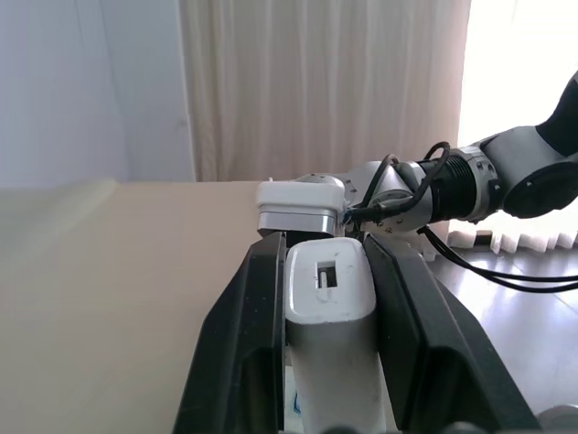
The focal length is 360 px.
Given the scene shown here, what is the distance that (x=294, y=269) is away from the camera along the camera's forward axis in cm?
8.8

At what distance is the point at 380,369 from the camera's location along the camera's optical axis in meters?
0.083

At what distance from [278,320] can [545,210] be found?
31.8cm

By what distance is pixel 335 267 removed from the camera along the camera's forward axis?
0.287ft

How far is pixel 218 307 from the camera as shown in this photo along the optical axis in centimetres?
7.1

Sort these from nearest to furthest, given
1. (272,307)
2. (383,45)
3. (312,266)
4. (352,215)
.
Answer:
(272,307), (312,266), (352,215), (383,45)

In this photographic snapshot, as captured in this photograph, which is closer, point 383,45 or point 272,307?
point 272,307

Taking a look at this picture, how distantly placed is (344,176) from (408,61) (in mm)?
1275

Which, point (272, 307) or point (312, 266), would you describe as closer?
point (272, 307)

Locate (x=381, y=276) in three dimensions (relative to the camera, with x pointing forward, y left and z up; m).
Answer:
(0.080, -0.021, -0.013)

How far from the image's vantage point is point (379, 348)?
8.0 cm

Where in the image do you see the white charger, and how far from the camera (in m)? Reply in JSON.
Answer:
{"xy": [328, 284], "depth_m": 0.085}

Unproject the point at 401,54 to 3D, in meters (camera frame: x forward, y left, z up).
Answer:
(1.365, -0.437, 0.630)

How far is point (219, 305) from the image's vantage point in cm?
7.1

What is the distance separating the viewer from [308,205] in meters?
0.165

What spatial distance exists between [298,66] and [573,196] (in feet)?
4.181

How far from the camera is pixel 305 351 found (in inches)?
3.11

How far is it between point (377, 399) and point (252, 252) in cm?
4.7
